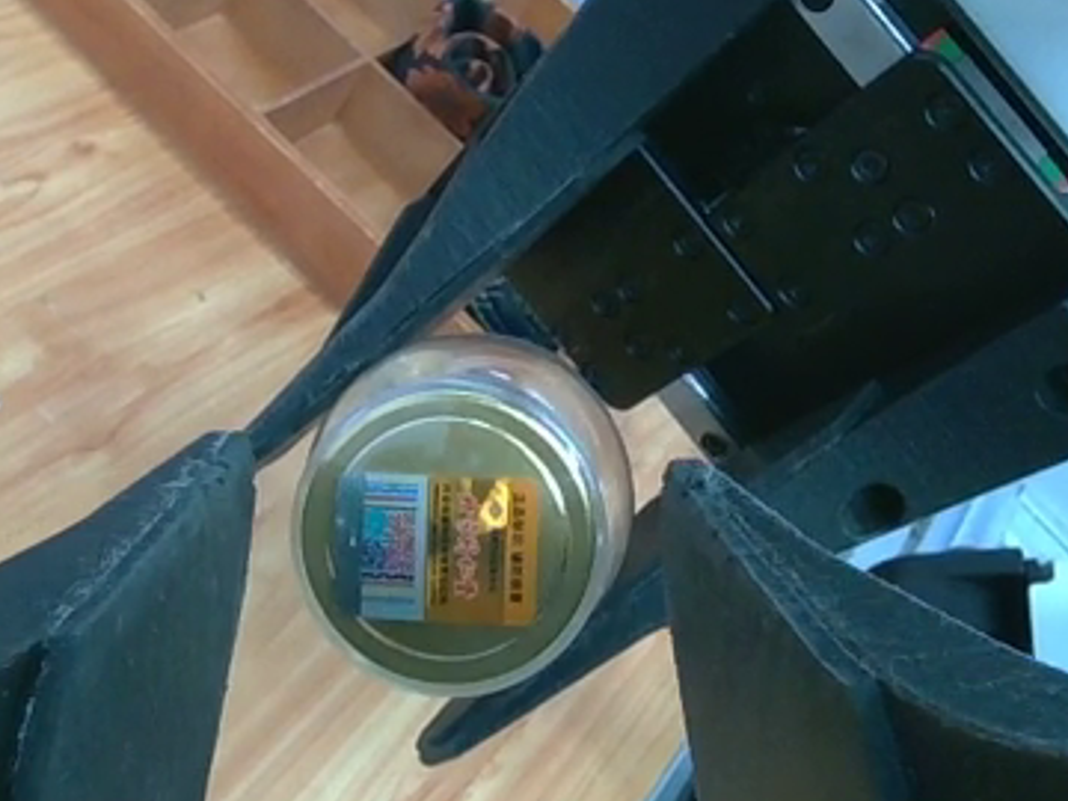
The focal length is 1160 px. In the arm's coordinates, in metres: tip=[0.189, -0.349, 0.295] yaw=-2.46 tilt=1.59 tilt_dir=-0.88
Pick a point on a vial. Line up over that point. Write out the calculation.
Vial: pixel (464, 493)
Going straight down, the gripper lands at: (454, 477)
Gap right in the image ≈ -0.001 m
Gap up in the image ≈ -0.004 m
Image right, in the arm's axes = (cos(yaw), sin(yaw)) = (cos(-2.46), sin(-2.46)) = (-0.777, -0.630)
Image up, in the arm's axes = (-sin(yaw), cos(yaw)) = (0.630, -0.777)
Move = gap right × image right + gap up × image up = -0.001 × (-0.777, -0.630) + (-0.004) × (0.630, -0.777) = (-0.002, 0.004) m
Target = tip + move = (0.189, -0.349) + (-0.002, 0.004) = (0.187, -0.345) m
Distance to move = √((-0.002)² + 0.004²) = 0.004 m
Lined up before the move (within 0.02 m)? 0.004 < 0.02, so yes
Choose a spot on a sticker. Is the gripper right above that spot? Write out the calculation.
Sticker: pixel (437, 547)
Going straight down, the gripper lands at: (454, 477)
Gap right in the image ≈ -0.001 m
Gap up in the image ≈ -0.009 m
Image right, in the arm's axes = (cos(yaw), sin(yaw)) = (cos(-2.46), sin(-2.46)) = (-0.777, -0.630)
Image up, in the arm's axes = (-sin(yaw), cos(yaw)) = (0.630, -0.777)
Move = gap right × image right + gap up × image up = -0.001 × (-0.777, -0.630) + (-0.009) × (0.630, -0.777) = (-0.005, 0.008) m
Target = tip + move = (0.189, -0.349) + (-0.005, 0.008) = (0.184, -0.341) m
Distance to move = √((-0.005)² + 0.008²) = 0.009 m
Lined up (within 0.02 m)? 0.009 < 0.02, so yes
